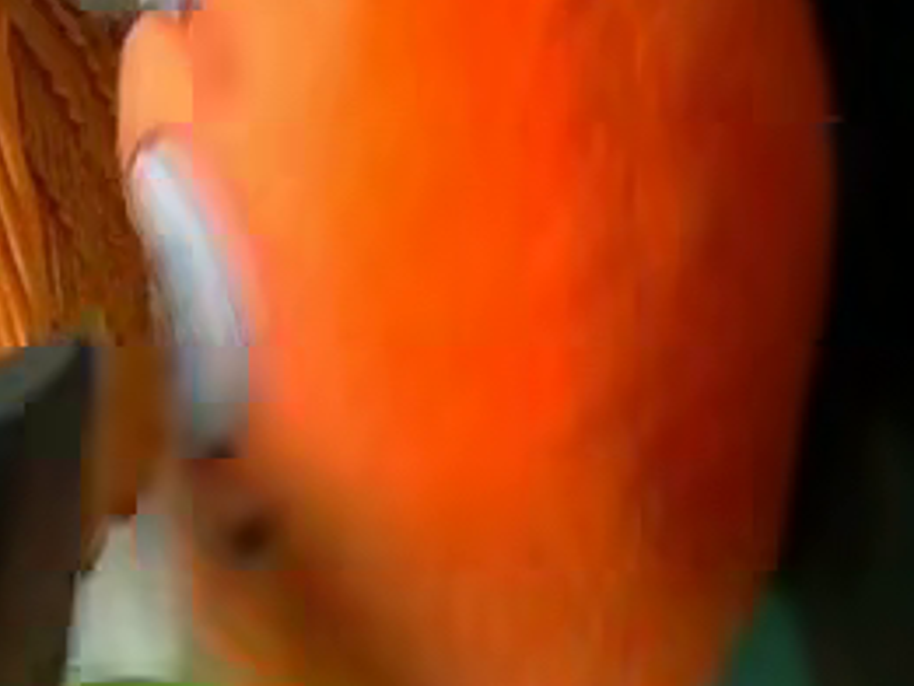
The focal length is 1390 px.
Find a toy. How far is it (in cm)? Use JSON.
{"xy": [502, 148], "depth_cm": 7.4}
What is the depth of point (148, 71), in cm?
9.5
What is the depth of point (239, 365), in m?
0.09
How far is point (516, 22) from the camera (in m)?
0.07
